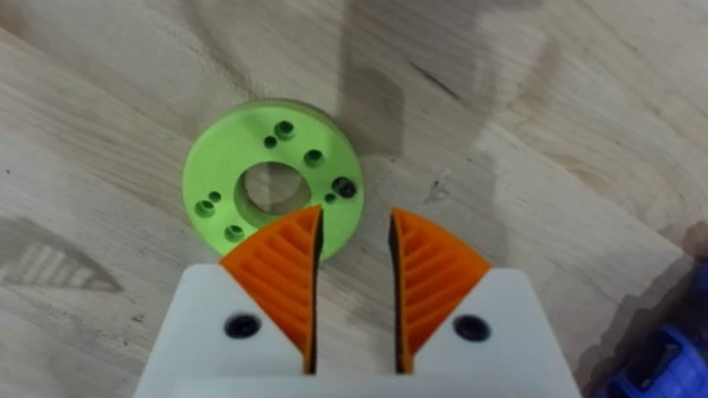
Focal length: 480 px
<question>Of point (118, 278) and point (386, 4), which is a longer way from the camera?
A: point (386, 4)
B: point (118, 278)</question>
<answer>B</answer>
<question>depth of point (227, 241)
A: 441 mm
B: 253 mm</question>
<answer>B</answer>
<question>Is the separation between point (692, 253) and the camera under 570 mm?
A: Yes
B: No</question>
<answer>A</answer>
<question>So is point (377, 309) further from the camera than 100 mm, would you say?
A: Yes
B: No</question>
<answer>A</answer>
<question>How much distance separates the camera from point (483, 33)?
A: 224 mm
B: 136 mm</question>
<answer>A</answer>
<question>Please report the distance between the lens and point (452, 177).
A: 535 mm
B: 370 mm
C: 177 mm
D: 256 mm</question>
<answer>D</answer>
